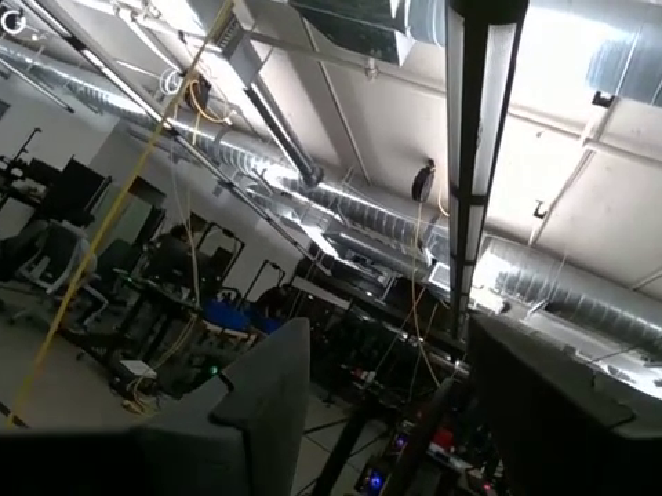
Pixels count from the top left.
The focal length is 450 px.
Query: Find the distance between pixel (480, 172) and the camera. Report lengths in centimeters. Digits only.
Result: 192.3
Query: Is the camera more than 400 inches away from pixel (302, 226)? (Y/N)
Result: N.
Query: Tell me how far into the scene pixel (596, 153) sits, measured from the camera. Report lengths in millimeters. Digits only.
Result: 2905
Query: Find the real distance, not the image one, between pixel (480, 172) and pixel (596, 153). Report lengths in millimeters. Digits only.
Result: 1524
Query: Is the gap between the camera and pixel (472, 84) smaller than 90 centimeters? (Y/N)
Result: N.
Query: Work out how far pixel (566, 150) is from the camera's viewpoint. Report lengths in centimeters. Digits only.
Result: 303.7
